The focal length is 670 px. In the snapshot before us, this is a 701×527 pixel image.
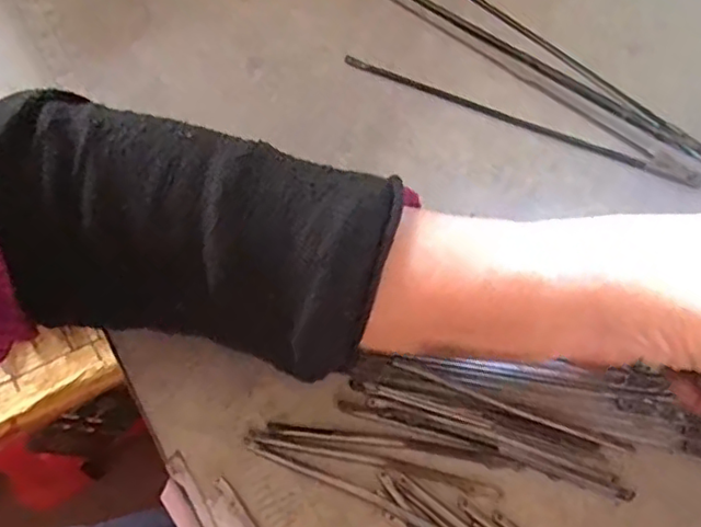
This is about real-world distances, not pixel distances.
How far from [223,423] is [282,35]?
189 mm

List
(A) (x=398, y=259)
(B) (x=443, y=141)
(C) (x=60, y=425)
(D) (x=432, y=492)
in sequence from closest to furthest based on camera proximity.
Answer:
1. (A) (x=398, y=259)
2. (D) (x=432, y=492)
3. (B) (x=443, y=141)
4. (C) (x=60, y=425)

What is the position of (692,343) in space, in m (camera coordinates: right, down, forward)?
(0.096, 0.023, 0.188)

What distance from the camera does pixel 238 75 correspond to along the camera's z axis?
1.048 feet

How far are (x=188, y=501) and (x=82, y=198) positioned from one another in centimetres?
11.6

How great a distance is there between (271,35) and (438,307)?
0.631 ft

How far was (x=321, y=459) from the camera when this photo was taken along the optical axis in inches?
10.05

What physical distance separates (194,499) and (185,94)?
17.8 centimetres

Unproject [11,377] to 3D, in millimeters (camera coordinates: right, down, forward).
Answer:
(-238, 80, 477)

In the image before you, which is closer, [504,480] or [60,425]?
[504,480]

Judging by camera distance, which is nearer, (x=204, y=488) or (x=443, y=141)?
(x=204, y=488)

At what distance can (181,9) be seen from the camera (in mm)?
333

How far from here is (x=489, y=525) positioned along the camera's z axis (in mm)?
246

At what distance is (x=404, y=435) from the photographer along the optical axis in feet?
0.848

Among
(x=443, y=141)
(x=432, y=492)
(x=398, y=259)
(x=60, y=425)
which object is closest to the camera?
(x=398, y=259)

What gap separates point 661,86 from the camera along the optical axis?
329 mm

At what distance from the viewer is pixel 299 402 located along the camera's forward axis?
10.40 inches

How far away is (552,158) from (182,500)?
8.48 inches

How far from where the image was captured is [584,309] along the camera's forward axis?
0.191 metres

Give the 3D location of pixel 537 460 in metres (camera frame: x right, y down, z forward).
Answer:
(0.070, 0.074, 0.253)

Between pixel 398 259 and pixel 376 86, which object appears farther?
pixel 376 86

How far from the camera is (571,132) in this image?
1.041 feet
